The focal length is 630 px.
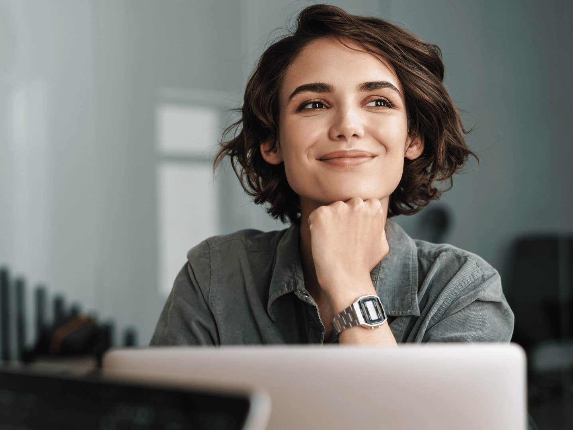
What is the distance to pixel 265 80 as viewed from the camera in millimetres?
1412

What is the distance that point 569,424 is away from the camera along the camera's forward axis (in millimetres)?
2965

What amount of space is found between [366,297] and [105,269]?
2207mm

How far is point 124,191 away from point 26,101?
61 cm

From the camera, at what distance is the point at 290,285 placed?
1.23 metres

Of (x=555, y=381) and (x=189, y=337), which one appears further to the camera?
(x=555, y=381)

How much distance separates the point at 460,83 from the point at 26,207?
2.10 meters

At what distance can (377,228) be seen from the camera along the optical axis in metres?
1.21

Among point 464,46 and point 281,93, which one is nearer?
point 281,93

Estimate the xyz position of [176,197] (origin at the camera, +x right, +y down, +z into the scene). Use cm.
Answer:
(-54, -8, 305)

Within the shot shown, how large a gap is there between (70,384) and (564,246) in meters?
2.93

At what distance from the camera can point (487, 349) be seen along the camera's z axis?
556 mm

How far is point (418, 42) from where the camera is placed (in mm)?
1345

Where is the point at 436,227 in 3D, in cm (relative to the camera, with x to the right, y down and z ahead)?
(69, 6, 295)

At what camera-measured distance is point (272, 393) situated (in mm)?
552

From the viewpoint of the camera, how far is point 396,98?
4.16ft

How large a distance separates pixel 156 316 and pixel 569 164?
6.84 ft

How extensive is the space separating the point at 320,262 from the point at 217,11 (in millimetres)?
2270

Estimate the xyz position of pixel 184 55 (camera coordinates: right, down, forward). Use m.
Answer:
(-0.50, -0.78, 3.07)

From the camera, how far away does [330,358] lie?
1.78ft

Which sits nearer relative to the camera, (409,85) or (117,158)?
(409,85)
